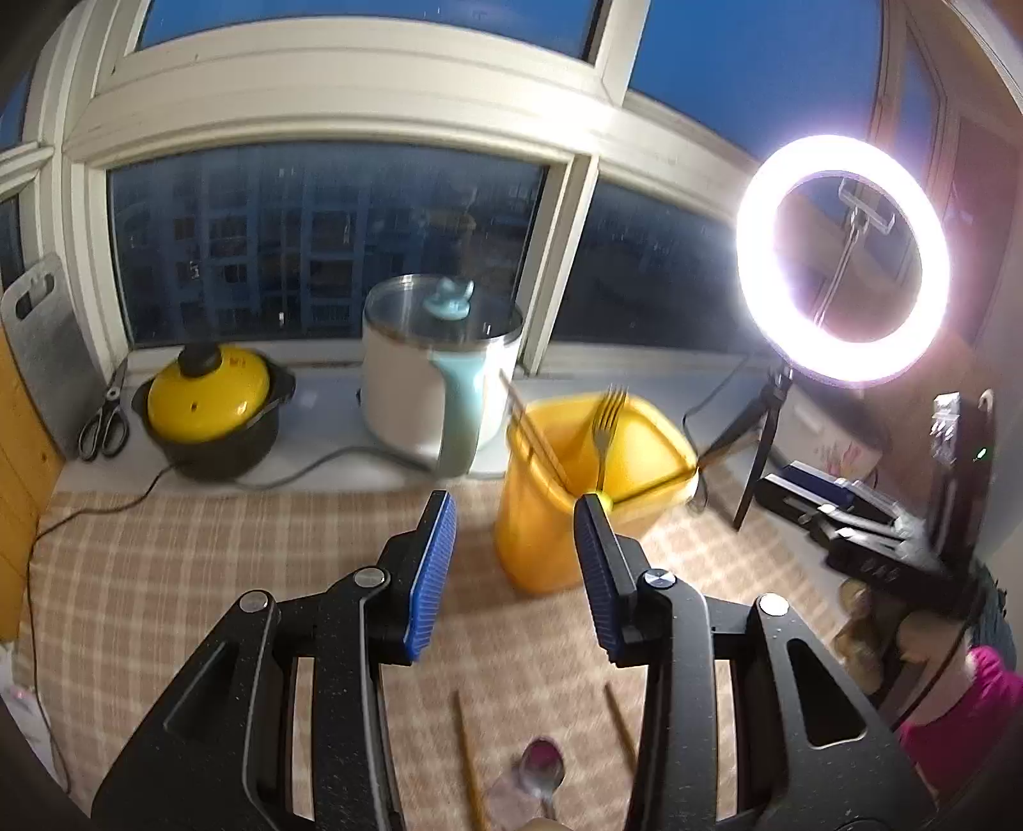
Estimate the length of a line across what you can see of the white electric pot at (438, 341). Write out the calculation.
Real size ≈ 18.6 cm
Edges: (413, 457), (451, 279)
Size in the image = √((451 - 413)² + (457 - 279)²) = 182 px
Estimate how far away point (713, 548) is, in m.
0.402
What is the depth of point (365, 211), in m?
0.437
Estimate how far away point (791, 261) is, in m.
0.323
